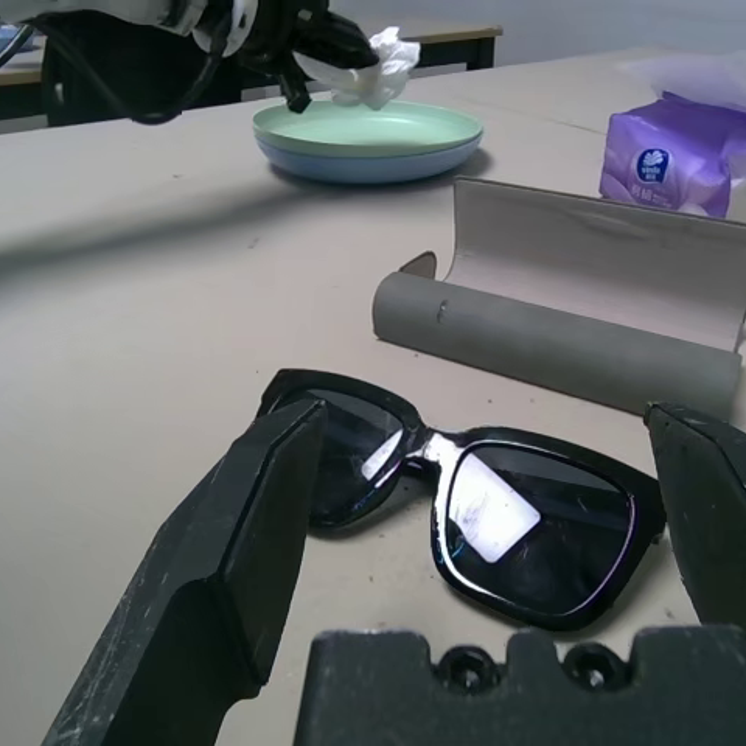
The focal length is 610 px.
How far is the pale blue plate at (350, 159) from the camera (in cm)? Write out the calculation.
Actual size ~ 15.2 cm
Endpoints: (269, 161), (467, 158)
Size in pixels = sqrt((467 - 269)**2 + (161 - 158)**2) = 198 px
Distance = focal length * actual size / size in pixels = 610 * 15.2 / 198 = 46.8 cm
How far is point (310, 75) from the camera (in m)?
0.41
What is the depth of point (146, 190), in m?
0.45
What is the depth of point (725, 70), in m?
0.35
